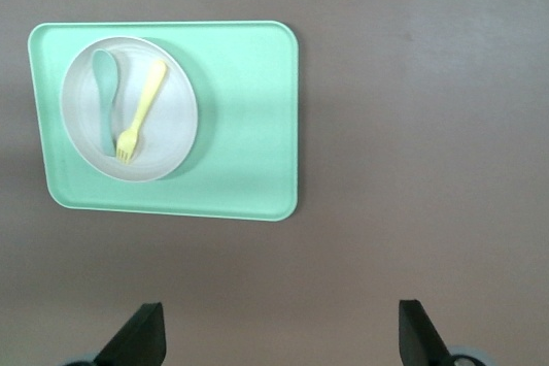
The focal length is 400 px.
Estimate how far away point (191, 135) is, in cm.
55.2
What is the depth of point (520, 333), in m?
0.554
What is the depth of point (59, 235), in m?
0.626
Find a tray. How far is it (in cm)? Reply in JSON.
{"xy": [238, 170], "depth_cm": 55.7}
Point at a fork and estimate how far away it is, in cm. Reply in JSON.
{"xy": [128, 138], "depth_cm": 55.9}
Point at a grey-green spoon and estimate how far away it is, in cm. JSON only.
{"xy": [105, 69], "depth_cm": 54.1}
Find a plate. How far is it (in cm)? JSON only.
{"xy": [167, 134], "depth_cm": 55.8}
